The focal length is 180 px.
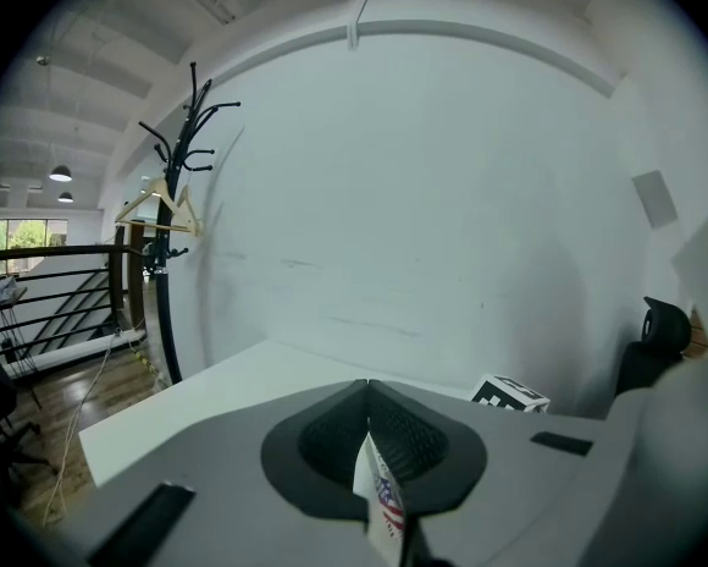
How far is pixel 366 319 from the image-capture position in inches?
20.71

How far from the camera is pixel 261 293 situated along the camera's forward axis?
24.94 inches

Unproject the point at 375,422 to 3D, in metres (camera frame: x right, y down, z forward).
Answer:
(0.012, 0.081, 0.092)

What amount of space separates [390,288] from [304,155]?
526 millimetres

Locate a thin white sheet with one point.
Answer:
[381,497]

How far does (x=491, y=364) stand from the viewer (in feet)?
1.41

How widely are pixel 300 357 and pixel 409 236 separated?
480mm

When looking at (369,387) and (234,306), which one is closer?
(369,387)

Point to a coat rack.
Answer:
[164,248]

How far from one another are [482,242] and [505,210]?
0.390 ft

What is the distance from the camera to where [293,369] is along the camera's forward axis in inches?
18.63

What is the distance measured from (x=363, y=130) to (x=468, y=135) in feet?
1.05

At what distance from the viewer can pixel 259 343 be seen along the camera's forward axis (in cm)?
57.6

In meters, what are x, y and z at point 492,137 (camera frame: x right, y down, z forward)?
(0.404, -0.441, 0.381)

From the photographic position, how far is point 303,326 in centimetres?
59.0

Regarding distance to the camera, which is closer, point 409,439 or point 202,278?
point 409,439

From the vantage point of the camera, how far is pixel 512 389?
0.12 meters

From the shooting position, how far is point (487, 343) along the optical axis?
433 mm

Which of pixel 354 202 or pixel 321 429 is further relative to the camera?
pixel 354 202
